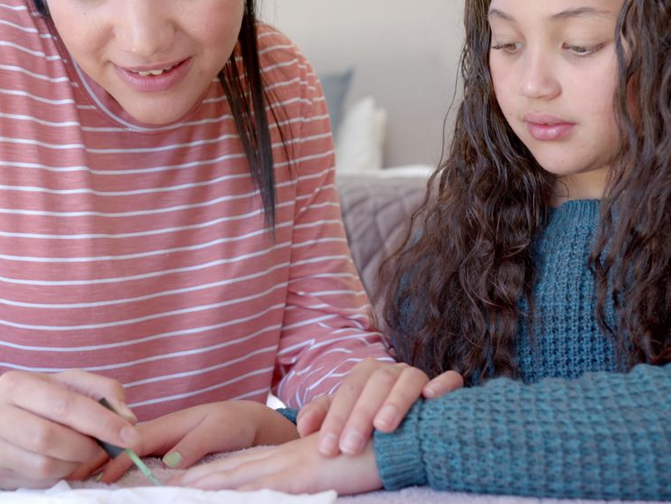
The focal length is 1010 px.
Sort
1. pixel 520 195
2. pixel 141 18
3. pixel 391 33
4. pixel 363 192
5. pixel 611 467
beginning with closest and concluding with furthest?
pixel 611 467 → pixel 141 18 → pixel 520 195 → pixel 363 192 → pixel 391 33

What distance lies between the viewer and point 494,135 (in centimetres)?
124

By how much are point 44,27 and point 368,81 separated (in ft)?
11.5

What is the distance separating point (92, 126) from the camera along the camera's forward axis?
3.81 ft

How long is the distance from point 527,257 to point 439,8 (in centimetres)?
339

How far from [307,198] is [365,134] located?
3060mm

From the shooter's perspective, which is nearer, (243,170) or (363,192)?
(243,170)

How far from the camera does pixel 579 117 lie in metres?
1.05

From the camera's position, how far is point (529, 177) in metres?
1.20

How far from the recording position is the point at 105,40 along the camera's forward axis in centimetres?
102

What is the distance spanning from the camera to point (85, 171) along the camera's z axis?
1.14 metres

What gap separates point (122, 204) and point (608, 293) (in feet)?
1.82

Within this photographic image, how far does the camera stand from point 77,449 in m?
0.82

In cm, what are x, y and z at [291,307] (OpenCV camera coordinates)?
(-6, 7, 132)

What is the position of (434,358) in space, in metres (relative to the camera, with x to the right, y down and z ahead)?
(0.12, 0.12, 1.19)

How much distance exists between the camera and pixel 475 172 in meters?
1.25

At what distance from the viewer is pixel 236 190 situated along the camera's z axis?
1.24m

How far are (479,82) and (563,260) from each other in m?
0.25

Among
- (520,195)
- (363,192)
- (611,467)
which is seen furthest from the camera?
(363,192)

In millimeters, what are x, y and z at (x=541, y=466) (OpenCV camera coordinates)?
(158, 165, 778)

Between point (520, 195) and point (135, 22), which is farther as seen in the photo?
point (520, 195)

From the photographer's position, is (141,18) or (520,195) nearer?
(141,18)

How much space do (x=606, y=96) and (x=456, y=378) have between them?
1.12 ft
